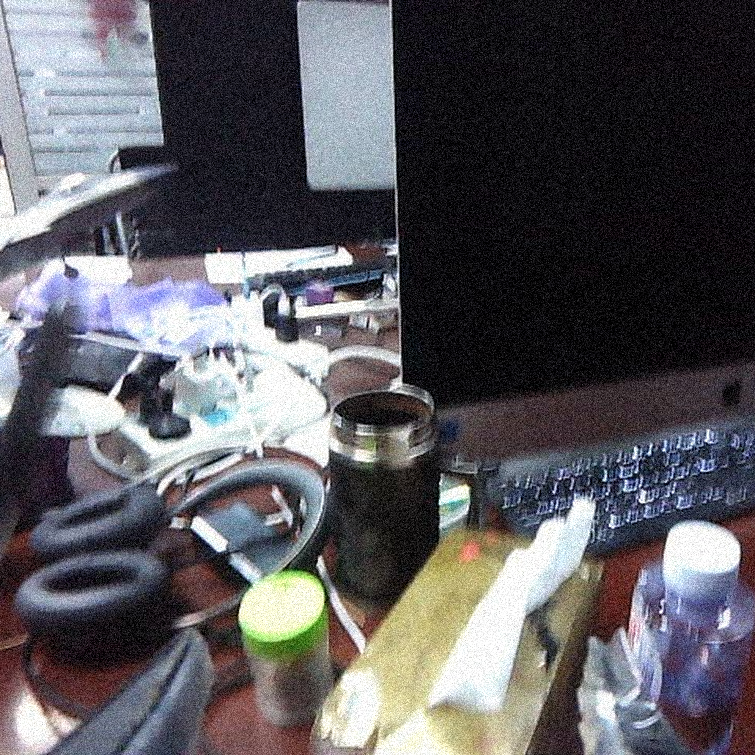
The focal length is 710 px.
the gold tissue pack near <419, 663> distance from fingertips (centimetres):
29.8
